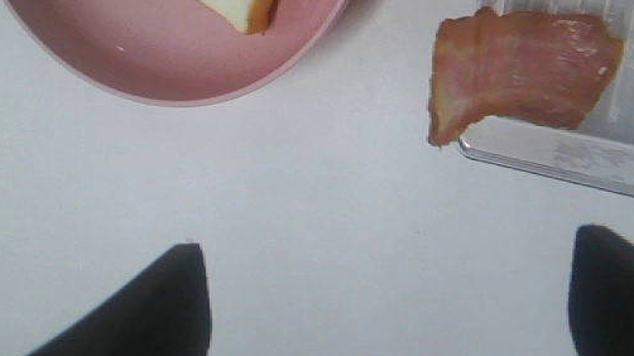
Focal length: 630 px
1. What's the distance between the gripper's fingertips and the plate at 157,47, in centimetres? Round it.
23 centimetres
